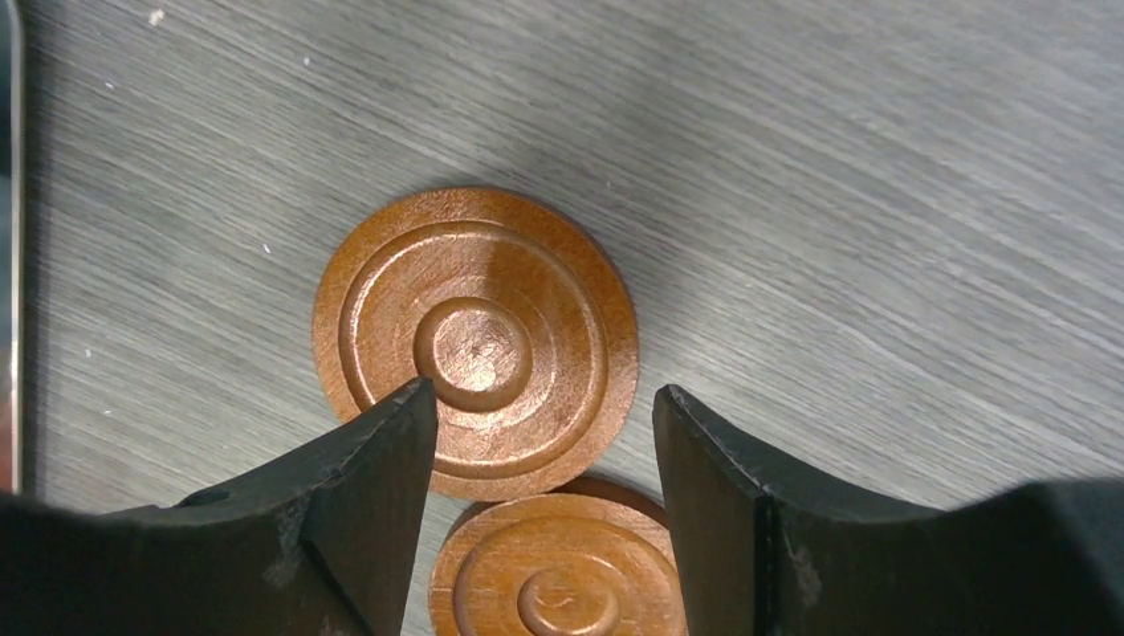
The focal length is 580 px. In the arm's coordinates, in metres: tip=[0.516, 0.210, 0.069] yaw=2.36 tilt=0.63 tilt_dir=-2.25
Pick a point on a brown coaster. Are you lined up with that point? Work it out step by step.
Brown coaster: at (473, 297)
Spot straight below the gripper: (554, 350)
Gap right in the picture ≈ -0.026 m
Gap up in the picture ≈ 0.018 m
Picture right, in the arm's axes = (cos(yaw), sin(yaw)) = (cos(2.36), sin(2.36)) = (-0.710, 0.704)
Picture up, in the arm's axes = (-sin(yaw), cos(yaw)) = (-0.704, -0.710)
Move = gap right × picture right + gap up × picture up = -0.026 × (-0.710, 0.704) + 0.018 × (-0.704, -0.710) = (0.006, -0.031) m
Goal = tip + move = (0.516, 0.210) + (0.006, -0.031) = (0.522, 0.179) m
Distance to move = √(0.006² + (-0.031)²) = 0.032 m
Lined up (within 0.02 m)? 0.032 ≥ 0.02, so no
